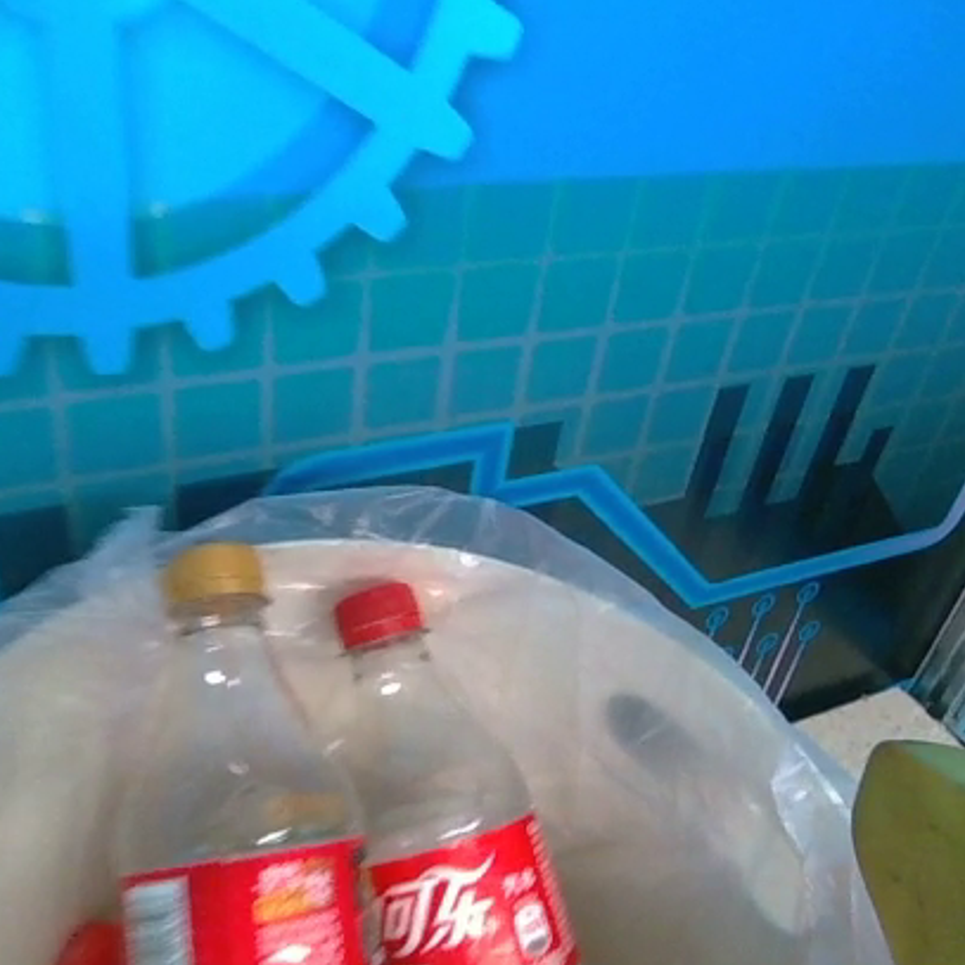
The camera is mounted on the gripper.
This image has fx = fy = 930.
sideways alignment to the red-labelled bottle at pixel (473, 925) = 2.3cm right
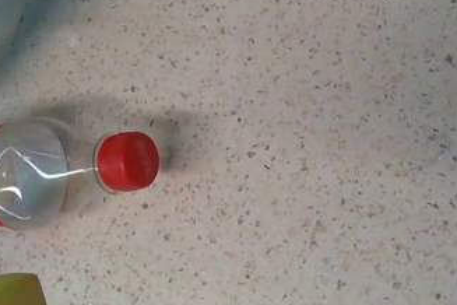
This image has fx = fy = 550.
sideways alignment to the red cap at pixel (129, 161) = 7.9cm left
